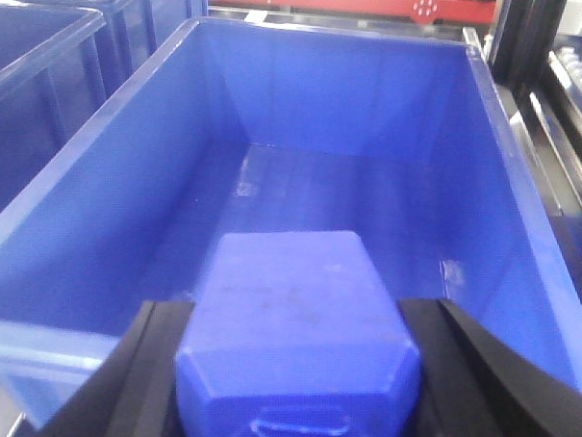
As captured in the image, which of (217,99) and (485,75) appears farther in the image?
(217,99)

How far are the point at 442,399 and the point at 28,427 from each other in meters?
0.380

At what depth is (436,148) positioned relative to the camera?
626 mm

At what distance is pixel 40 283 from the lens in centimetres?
33.4

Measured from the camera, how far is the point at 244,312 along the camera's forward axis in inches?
3.31

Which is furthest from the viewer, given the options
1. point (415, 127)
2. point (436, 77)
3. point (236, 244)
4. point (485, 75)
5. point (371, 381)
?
point (415, 127)

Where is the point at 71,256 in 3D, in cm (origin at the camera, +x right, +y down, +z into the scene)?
(-16.6, 2.9, 36.6)

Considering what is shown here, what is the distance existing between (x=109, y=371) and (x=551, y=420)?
69 millimetres

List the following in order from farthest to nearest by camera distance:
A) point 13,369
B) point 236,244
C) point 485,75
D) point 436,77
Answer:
point 436,77, point 485,75, point 13,369, point 236,244

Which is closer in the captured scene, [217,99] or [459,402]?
[459,402]

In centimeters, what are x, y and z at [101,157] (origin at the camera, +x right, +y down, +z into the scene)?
(-15.4, -5.0, 39.1)

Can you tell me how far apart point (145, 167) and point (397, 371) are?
438 mm

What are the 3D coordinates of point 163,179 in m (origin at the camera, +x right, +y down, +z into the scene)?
(-0.139, -0.042, 0.519)

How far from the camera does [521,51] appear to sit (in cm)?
84.9

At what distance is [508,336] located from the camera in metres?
0.327

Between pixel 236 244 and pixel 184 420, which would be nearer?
pixel 184 420

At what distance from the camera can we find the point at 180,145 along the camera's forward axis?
559mm

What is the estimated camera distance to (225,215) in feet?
1.844

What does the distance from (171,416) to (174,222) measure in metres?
0.486

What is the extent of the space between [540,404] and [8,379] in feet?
0.990

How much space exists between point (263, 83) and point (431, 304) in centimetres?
56.1

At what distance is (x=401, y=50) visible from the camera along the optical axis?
1.872ft

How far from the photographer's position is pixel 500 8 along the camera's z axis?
830mm
